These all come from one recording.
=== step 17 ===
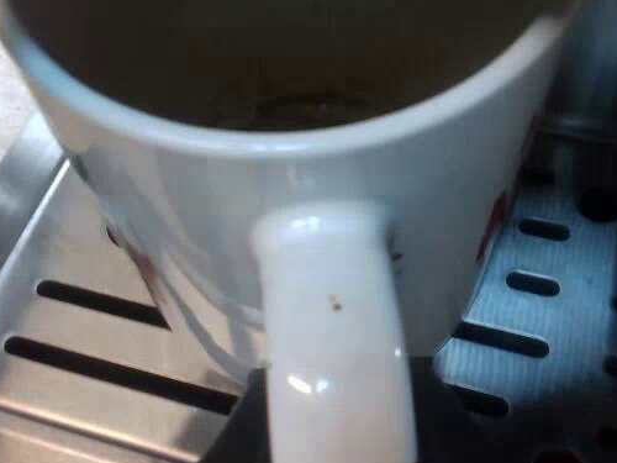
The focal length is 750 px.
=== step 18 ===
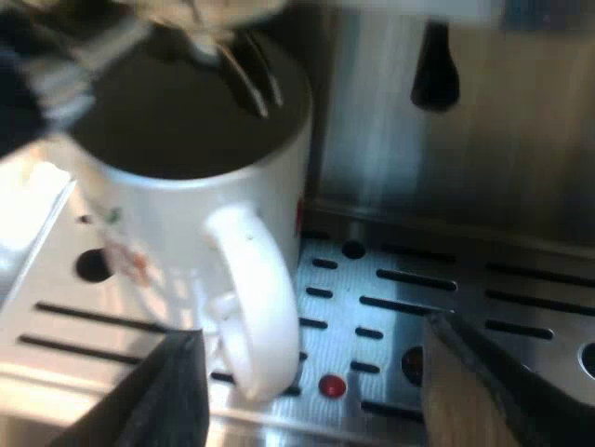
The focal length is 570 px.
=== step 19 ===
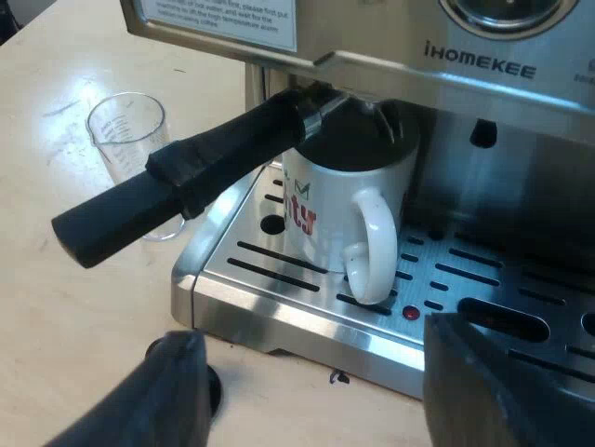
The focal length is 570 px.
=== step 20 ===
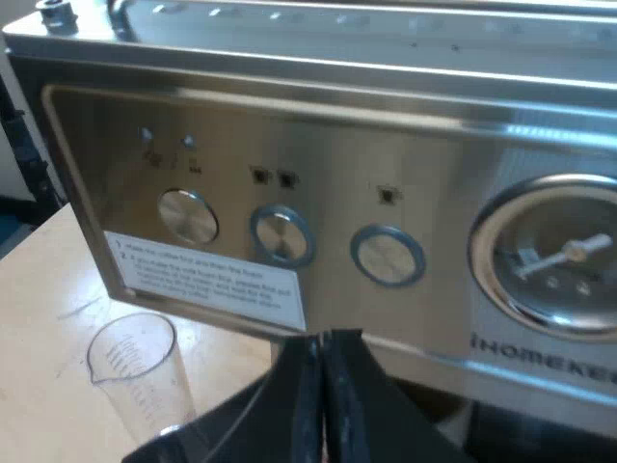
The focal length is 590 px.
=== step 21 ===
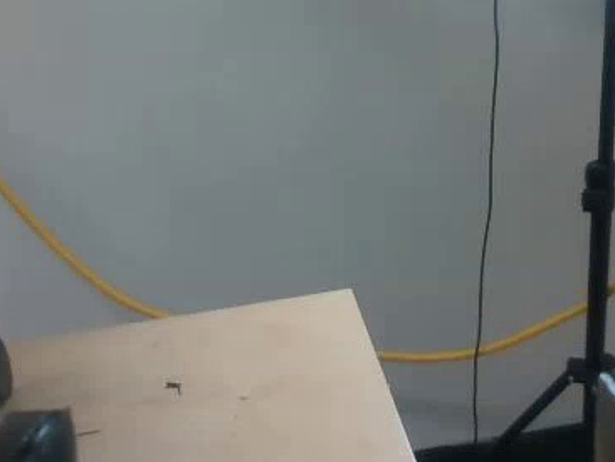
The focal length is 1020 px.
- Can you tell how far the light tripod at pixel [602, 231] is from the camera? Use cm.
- The depth is 119.1 cm.
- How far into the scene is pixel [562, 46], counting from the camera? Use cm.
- Maybe 134.6 cm.
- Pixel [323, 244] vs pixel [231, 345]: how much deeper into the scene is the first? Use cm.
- Close to 56.8 cm.
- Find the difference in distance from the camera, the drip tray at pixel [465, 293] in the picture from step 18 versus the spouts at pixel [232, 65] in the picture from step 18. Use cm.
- Around 9.9 cm, I think.
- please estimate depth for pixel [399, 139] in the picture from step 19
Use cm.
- I'd estimate 31.6 cm.
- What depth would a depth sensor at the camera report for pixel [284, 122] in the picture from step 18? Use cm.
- That's 17.1 cm.
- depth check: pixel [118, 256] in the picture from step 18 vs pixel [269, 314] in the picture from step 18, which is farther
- That would be pixel [118, 256] in the picture from step 18.
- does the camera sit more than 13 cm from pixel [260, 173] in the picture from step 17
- no
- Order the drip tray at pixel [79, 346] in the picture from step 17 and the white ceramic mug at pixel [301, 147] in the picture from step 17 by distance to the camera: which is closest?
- The white ceramic mug is nearer the lens.
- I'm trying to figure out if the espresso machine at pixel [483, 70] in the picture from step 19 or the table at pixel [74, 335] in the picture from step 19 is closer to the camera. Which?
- It's the espresso machine.
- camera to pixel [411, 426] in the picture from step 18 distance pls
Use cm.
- Around 21.9 cm.
